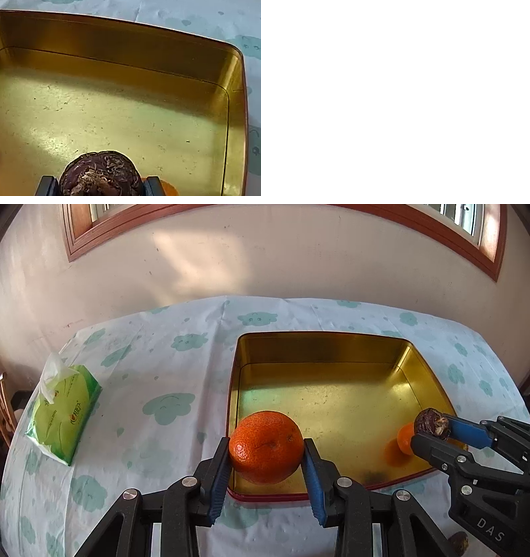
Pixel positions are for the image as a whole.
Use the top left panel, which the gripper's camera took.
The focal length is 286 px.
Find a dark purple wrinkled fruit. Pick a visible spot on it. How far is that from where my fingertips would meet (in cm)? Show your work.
Where the fingertips would meet: at (101, 190), depth ~ 12.9 cm
Dark purple wrinkled fruit: at (101, 193), depth ~ 10.6 cm
Forward = object depth - fingertip depth = 10.6 - 12.9 = -2.3 cm
Right of the fingertips ~ 0.0 cm
Down from the fingertips ~ -0.5 cm
Straight-line distance = sqrt(forward**2 + right**2 + down**2) = sqrt((-2.3)**2 + 0.0**2 + (-0.5)**2) = 2.4 cm
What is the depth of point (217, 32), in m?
0.294
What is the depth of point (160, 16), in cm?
31.4
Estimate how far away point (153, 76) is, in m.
0.253
